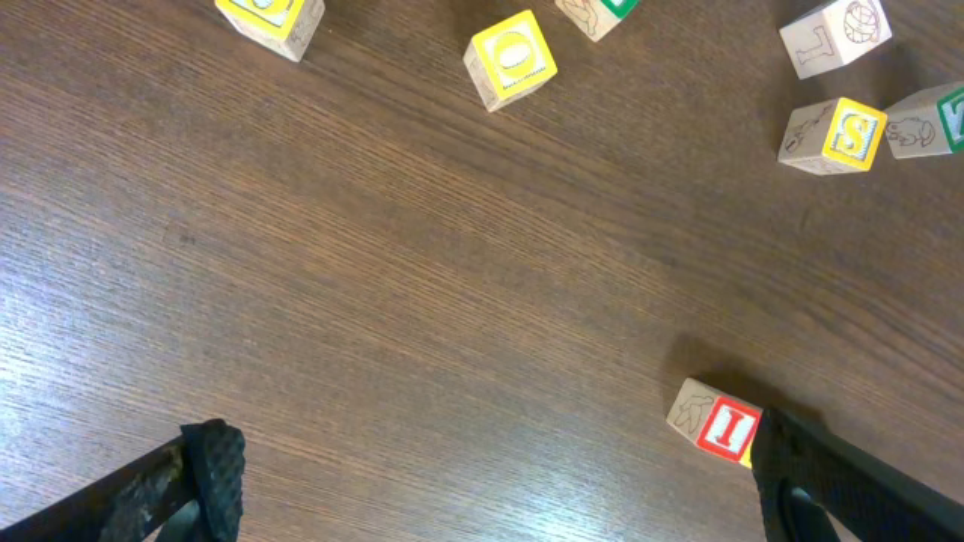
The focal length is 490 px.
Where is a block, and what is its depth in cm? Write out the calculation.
Position in the image: (509, 62)
Edges: (472, 79), (546, 42)
Apparent span = sqrt((546 - 472)**2 + (79 - 42)**2) = 83 px
True span ~ 3.9 cm
Depth = focal length * true span / apparent span = 490 * 3.9 / 83 = 23.0 cm
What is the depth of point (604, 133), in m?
0.260
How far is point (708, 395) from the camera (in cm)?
26.2
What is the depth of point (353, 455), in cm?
25.6
